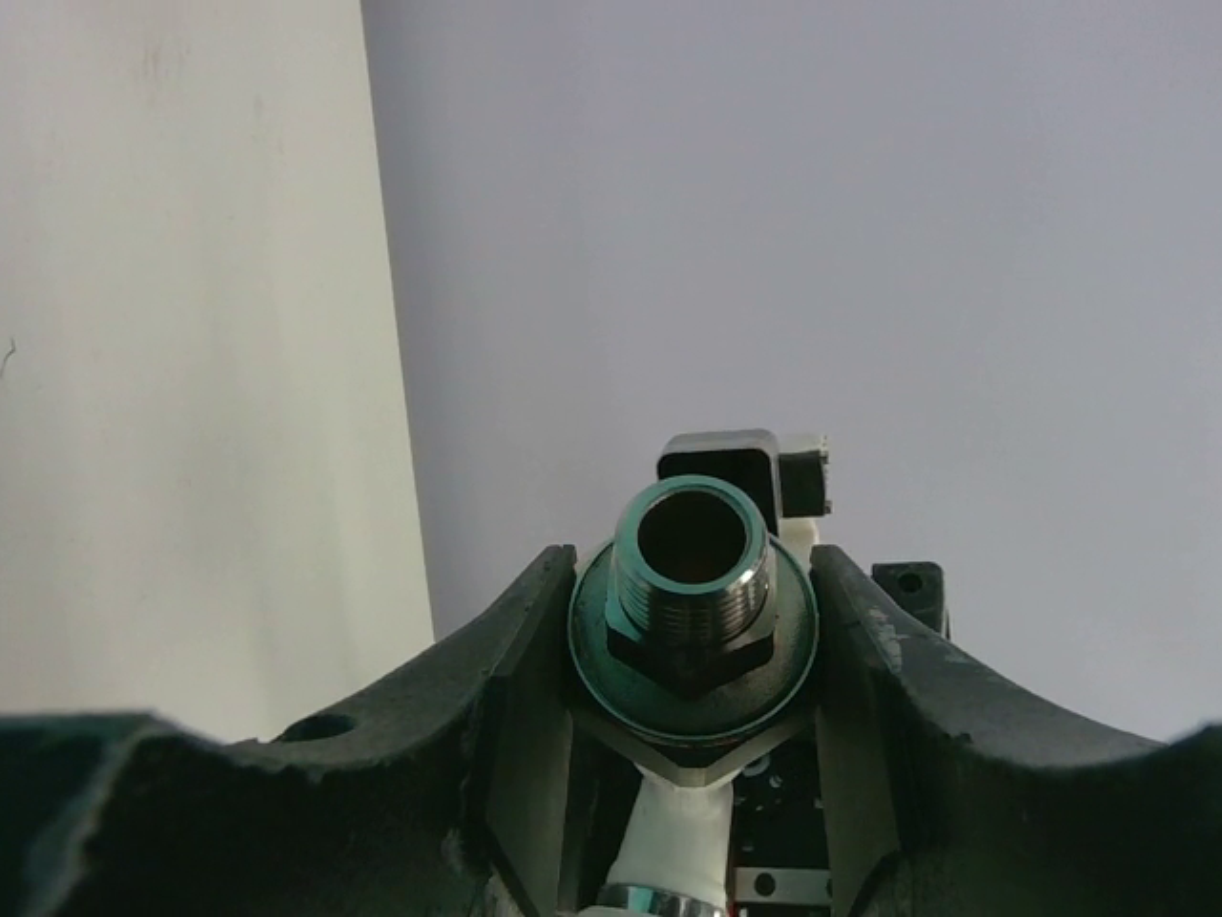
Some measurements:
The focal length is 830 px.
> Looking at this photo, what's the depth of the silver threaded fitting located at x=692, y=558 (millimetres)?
118
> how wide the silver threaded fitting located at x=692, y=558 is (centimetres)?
2.1
